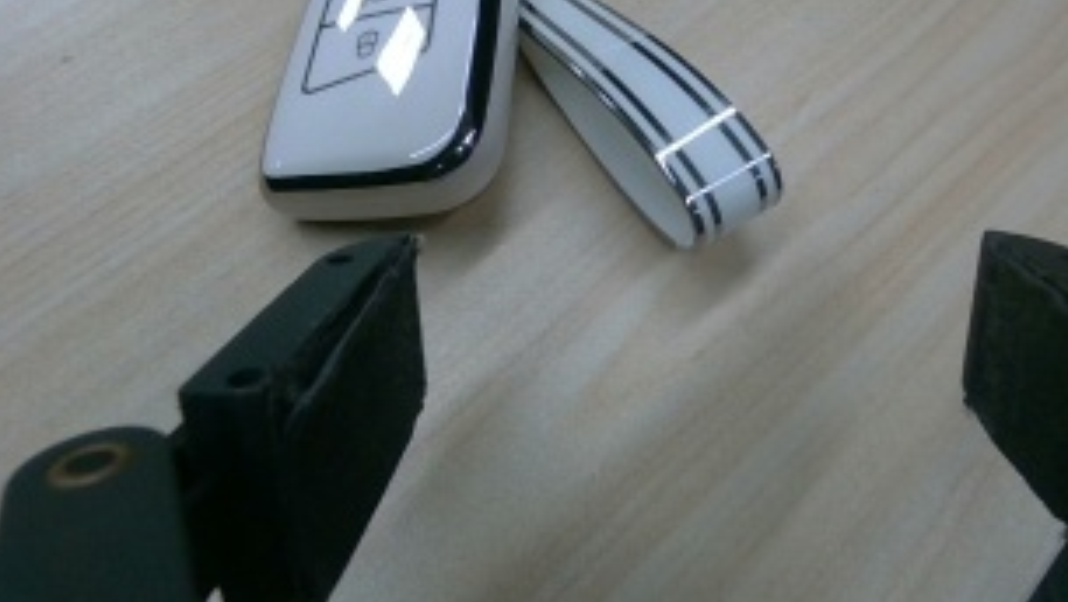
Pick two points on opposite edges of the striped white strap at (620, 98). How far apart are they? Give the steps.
Actual span ≈ 2.2 cm
Endpoints: (580, 134), (675, 51)
Span in pixels = √((675 - 580)² + (134 - 51)²) = 126 px
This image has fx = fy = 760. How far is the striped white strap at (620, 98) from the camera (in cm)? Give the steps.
Distance from the camera = focal length × actual span / span in pixels = 760 × 2.2 / 126 = 13.3 cm
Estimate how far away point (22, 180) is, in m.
0.13
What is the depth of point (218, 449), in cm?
6.2
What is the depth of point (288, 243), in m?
0.13
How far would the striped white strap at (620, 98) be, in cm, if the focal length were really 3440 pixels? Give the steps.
Distance from the camera = focal length × actual span / span in pixels = 3440 × 2.2 / 126 = 60.1 cm
